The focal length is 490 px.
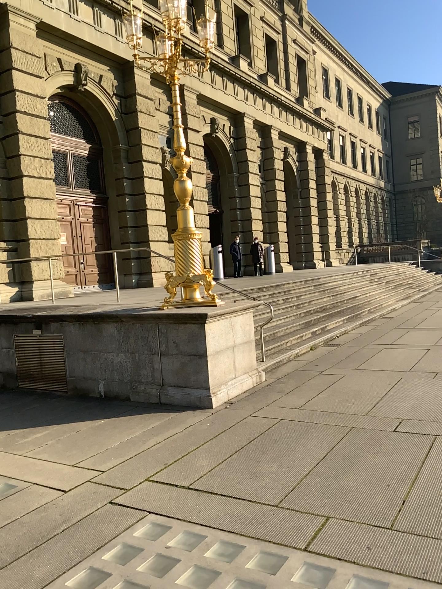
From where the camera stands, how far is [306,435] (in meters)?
4.43

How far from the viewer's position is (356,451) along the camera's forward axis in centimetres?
398

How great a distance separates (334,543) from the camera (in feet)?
9.02

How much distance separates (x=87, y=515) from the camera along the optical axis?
3.30 m

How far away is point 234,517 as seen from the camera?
310 cm

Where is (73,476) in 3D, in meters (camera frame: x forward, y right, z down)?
(3.92, -1.17, 1.51)

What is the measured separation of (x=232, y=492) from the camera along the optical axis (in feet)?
11.3

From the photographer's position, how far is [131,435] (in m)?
4.86

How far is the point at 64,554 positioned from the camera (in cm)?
285

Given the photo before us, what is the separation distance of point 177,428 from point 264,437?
970 millimetres

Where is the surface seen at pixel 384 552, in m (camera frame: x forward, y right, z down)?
(2.62, 0.88, 1.42)

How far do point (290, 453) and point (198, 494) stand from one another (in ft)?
3.11

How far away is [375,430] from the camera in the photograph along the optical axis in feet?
14.4

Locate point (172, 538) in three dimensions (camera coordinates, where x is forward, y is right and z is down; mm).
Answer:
(2941, -285, 1506)
